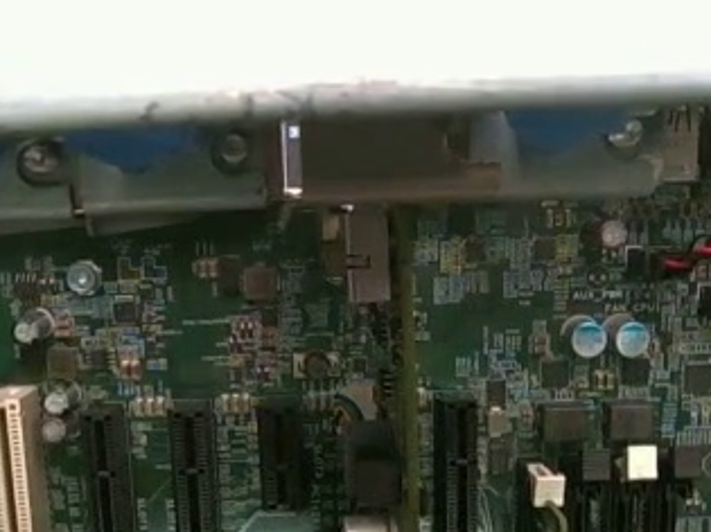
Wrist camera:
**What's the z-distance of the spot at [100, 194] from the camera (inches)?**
about 3.7 inches

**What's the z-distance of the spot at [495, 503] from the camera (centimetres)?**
about 20.9 centimetres

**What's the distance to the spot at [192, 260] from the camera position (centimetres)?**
about 20.4 centimetres

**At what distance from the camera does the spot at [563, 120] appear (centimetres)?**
about 8.6 centimetres

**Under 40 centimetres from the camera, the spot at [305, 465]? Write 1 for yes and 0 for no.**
1

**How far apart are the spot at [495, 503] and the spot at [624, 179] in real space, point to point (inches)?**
about 5.1 inches

